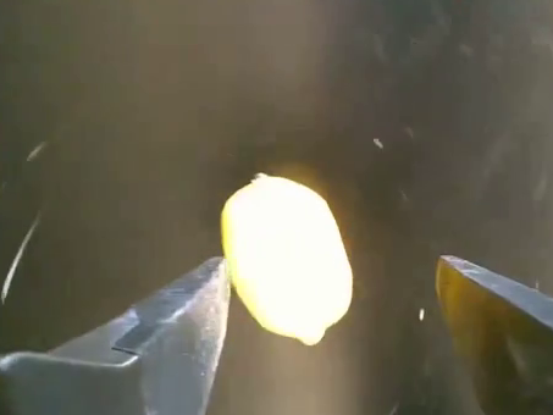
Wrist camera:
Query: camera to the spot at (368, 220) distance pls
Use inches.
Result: Depth: 7.2 in.
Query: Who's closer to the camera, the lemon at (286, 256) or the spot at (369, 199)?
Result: That's the lemon at (286, 256).
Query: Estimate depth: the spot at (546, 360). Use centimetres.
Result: I'd say 6.3 cm.
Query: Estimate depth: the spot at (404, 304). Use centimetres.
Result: Roughly 18.8 cm.
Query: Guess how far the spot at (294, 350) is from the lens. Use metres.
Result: The depth is 0.194 m.
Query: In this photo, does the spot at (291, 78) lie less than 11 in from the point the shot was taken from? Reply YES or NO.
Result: YES
